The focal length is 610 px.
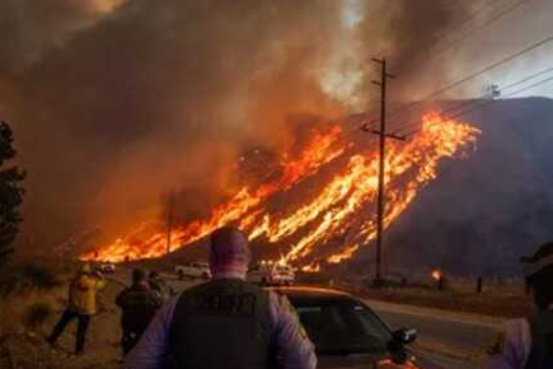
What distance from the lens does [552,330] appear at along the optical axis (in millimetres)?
2519

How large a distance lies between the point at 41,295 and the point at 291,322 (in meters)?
22.3

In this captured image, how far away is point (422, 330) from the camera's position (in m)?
16.3

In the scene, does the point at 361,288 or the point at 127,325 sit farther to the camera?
the point at 361,288

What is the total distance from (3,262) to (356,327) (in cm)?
2979

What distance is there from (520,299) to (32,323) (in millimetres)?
19732

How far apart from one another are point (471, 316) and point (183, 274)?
102ft

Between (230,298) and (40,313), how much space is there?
635 inches

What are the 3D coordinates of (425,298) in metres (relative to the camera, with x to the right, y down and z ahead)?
(7.12, 5.45, 28.74)

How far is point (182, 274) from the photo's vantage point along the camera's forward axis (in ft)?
161

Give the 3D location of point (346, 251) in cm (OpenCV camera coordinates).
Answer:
(800, 760, 6896)

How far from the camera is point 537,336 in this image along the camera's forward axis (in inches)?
100.0

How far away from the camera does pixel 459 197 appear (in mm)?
73973

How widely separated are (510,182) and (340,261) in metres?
25.7

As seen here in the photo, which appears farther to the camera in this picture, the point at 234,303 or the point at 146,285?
the point at 146,285

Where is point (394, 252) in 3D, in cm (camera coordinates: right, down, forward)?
(1309, 752, 6655)

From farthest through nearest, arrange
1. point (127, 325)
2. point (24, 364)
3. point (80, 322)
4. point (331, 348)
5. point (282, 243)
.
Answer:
point (282, 243)
point (80, 322)
point (24, 364)
point (127, 325)
point (331, 348)

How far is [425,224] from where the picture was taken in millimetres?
69621

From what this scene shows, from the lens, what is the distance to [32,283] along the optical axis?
32.5m

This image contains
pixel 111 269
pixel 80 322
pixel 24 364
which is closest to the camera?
pixel 24 364

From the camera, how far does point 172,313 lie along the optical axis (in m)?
3.29

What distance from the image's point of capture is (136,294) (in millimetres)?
9465

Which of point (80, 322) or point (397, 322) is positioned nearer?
point (80, 322)
